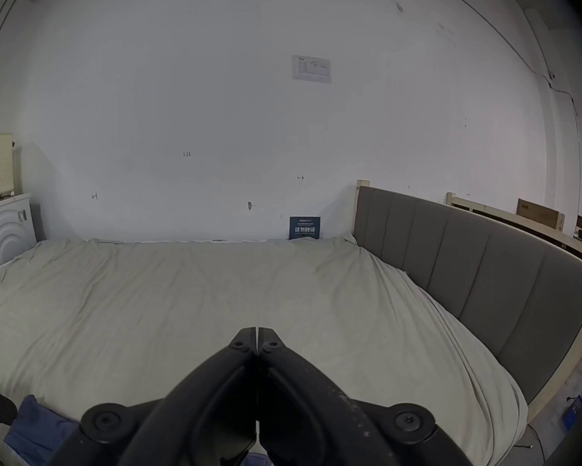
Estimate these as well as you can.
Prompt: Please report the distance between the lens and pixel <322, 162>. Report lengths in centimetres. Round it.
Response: 116 centimetres

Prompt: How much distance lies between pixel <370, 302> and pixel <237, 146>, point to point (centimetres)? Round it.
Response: 94 centimetres

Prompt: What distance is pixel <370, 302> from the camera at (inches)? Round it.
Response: 23 inches

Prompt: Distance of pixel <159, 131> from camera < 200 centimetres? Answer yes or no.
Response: yes

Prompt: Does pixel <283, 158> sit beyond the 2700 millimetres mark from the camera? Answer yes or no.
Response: no

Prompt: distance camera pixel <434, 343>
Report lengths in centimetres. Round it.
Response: 41 centimetres

